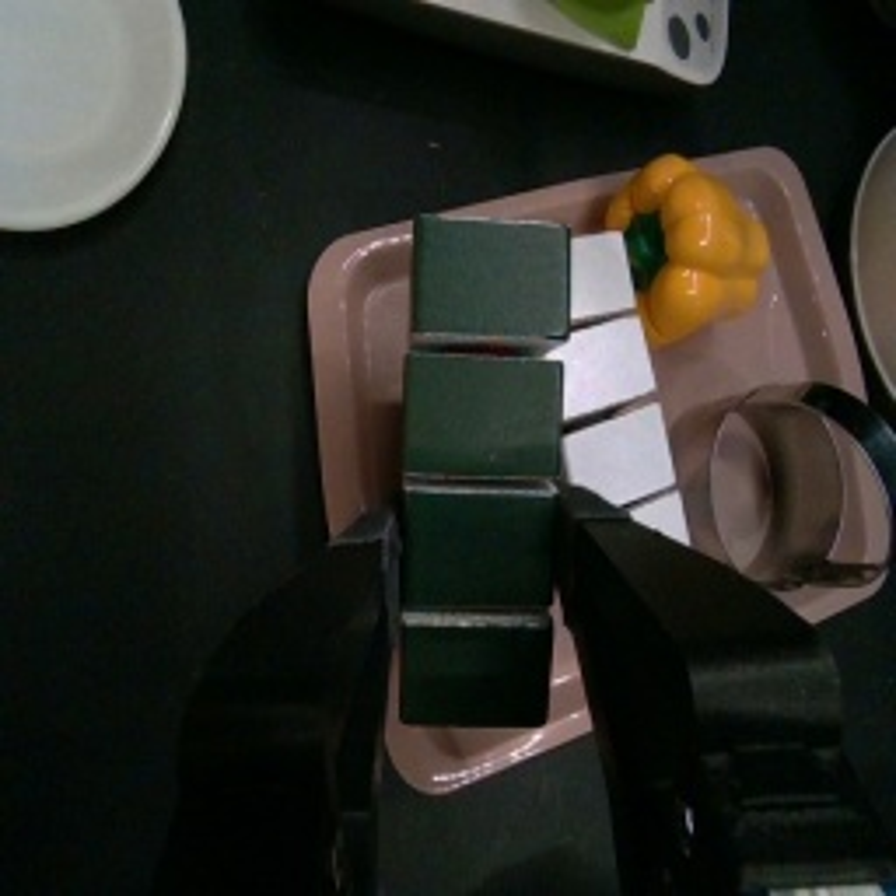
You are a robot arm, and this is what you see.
quick q: the yellow pepper or the dark green stepped block seen at <474, 281>, which is smaller in real life? Answer: dark green stepped block
In the picture, would the dark green stepped block seen at <474, 281> be moved right or left to get to the yellow pepper? Answer: right
Pick the yellow pepper as your reference: is the pink tray seen at <358, 302> to the left or to the right in the frame? Answer: left
Answer farther or closer: relative to the camera, which way must the dark green stepped block seen at <474, 281> move to reach the pink tray seen at <358, 302>? Answer: farther
